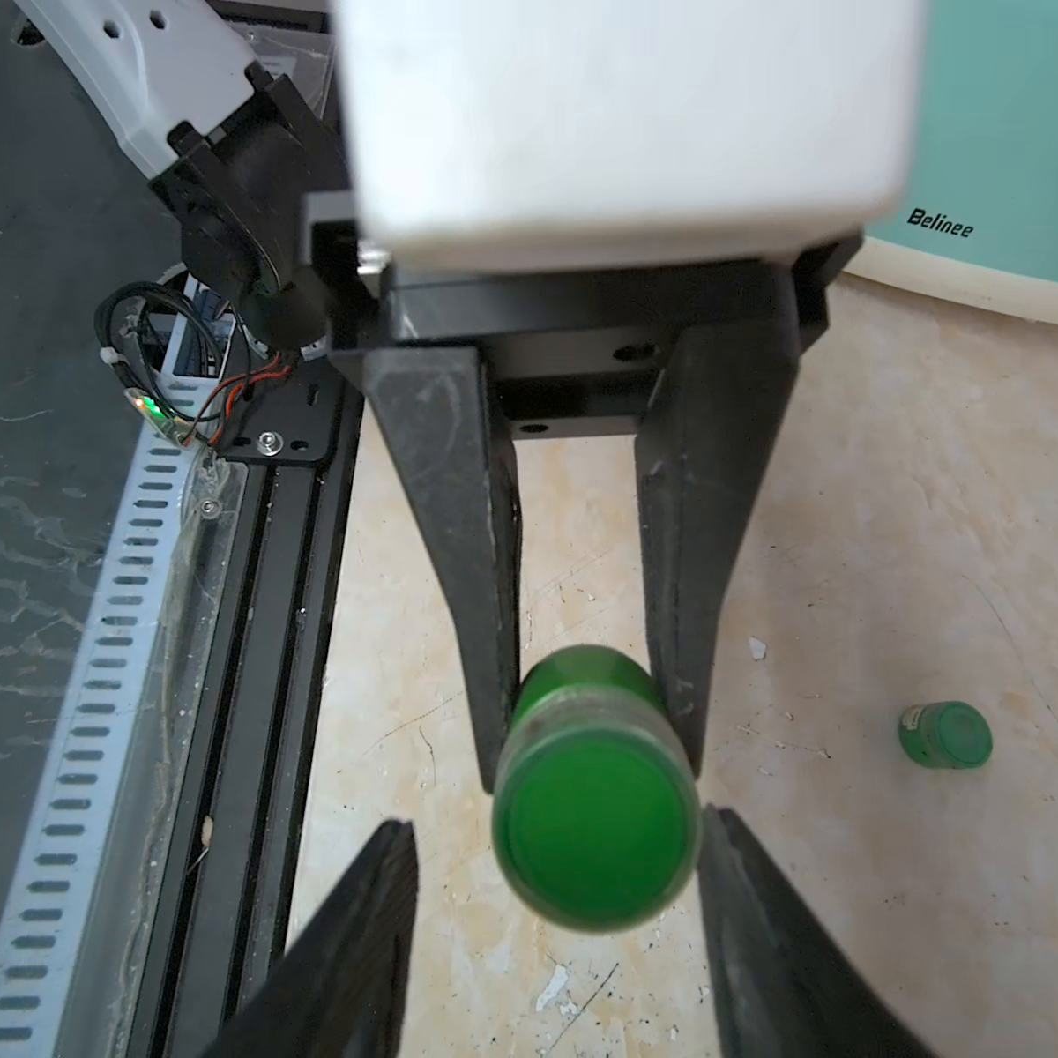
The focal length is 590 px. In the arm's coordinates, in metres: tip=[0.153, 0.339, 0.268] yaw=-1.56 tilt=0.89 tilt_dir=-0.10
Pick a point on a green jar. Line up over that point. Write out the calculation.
Green jar: pixel (594, 806)
Going straight down, the gripper lands at: (556, 848)
Offset right in the image ~ 0.005 m
Offset up in the image ~ 0.006 m
Image right, in the arm's axes = (cos(yaw), sin(yaw)) = (cos(-1.56), sin(-1.56)) = (0.011, -1.000)
Image up, in the arm's axes = (-sin(yaw), cos(yaw)) = (1.000, 0.011)
Move = offset right * image right + offset up * image up = 0.005 * (0.011, -1.000) + 0.006 * (1.000, 0.011) = (0.006, -0.005) m
New position = tip + move = (0.153, 0.339) + (0.006, -0.005) = (0.159, 0.334) m
Distance to move = sqrt(0.006**2 + (-0.005)**2) = 0.008 m
Already lined up (within 0.02 m)? 0.008 < 0.02, so yes
